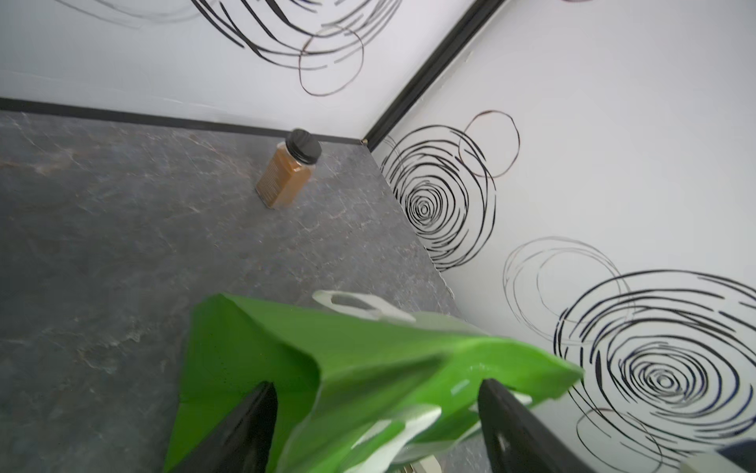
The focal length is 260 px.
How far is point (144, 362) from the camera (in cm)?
22.3
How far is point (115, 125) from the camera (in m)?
0.29
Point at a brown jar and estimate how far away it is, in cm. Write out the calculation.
Position in the image: (289, 170)
Edge pixels: (268, 207), (309, 133)
Size in the image = sqrt((309 - 268)**2 + (207 - 133)**2) = 85 px
True size ~ 11.1 cm
Distance from the camera = focal length * true size / size in the image = 260 * 11.1 / 85 = 34.0 cm
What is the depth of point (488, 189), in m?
0.55
